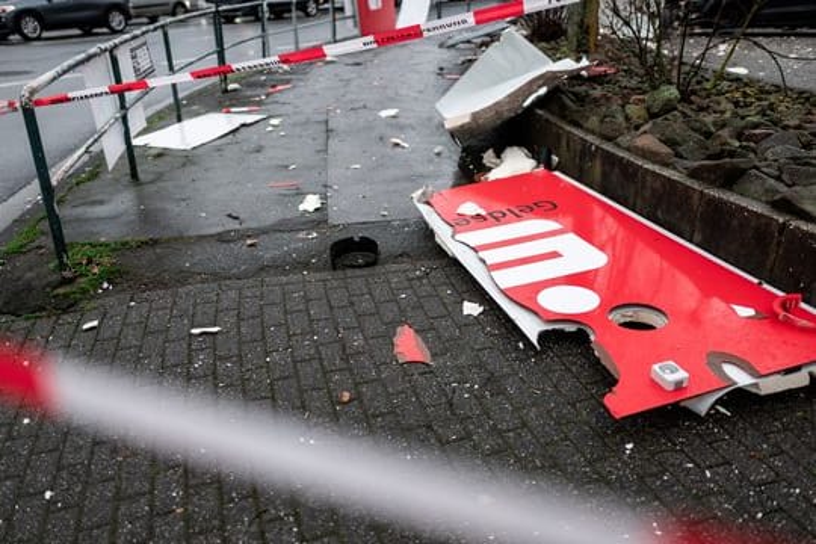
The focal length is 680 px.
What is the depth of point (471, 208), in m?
4.488
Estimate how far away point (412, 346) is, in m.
3.301
